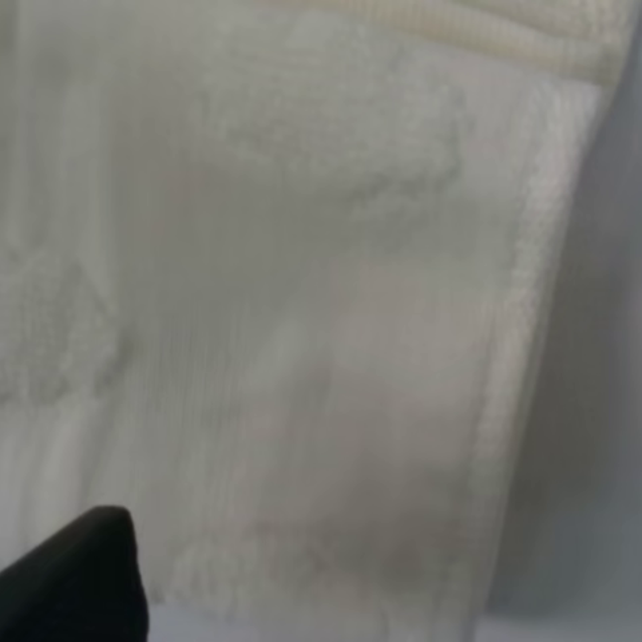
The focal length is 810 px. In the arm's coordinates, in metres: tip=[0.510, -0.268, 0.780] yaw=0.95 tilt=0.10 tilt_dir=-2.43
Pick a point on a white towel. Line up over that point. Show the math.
White towel: pixel (341, 421)
Going straight down, the gripper lands at: (450, 437)
Offset right in the picture ≈ -0.021 m
Offset up in the picture ≈ 0.000 m
Picture right, in the arm's axes = (cos(yaw), sin(yaw)) = (cos(0.95), sin(0.95)) = (0.582, 0.813)
Picture up, in the arm's axes = (-sin(yaw), cos(yaw)) = (-0.813, 0.582)
Move = offset right × picture right + offset up × picture up = -0.021 × (0.582, 0.813) + 0.000 × (-0.813, 0.582) = (-0.012, -0.017) m
New position = tip + move = (0.510, -0.268) + (-0.012, -0.017) = (0.498, -0.285) m
Length of the move = √((-0.012)² + (-0.017)²) = 0.021 m
Lined up to begin with (within 0.02 m)? 0.021 ≥ 0.02, so no
